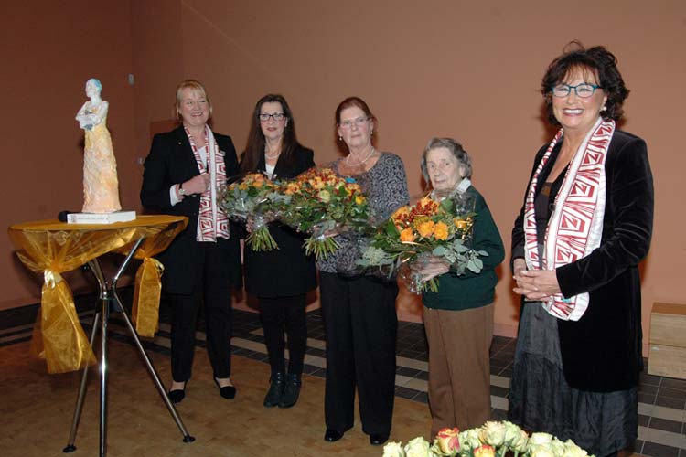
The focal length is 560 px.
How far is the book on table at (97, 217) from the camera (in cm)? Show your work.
Edges: (66, 219), (137, 216)
Actual size ≈ 31.5 cm
Apparent size = √((137 − 66)² + (219 − 216)²) = 71 px
Distance from the camera = focal length × actual size ÷ apparent size = 560 × 31.5 ÷ 71 = 248.5 cm
